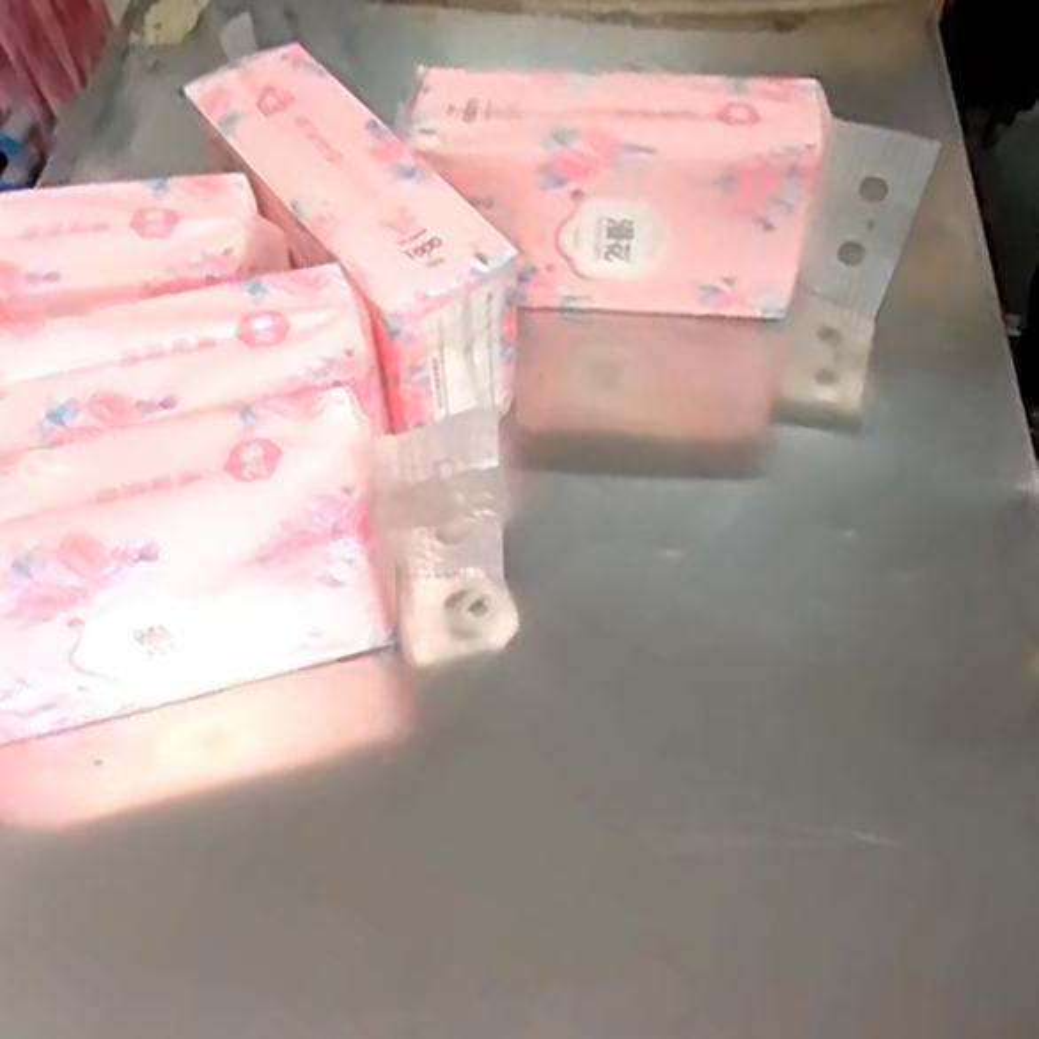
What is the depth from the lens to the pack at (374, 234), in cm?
67.7
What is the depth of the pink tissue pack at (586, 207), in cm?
70.7
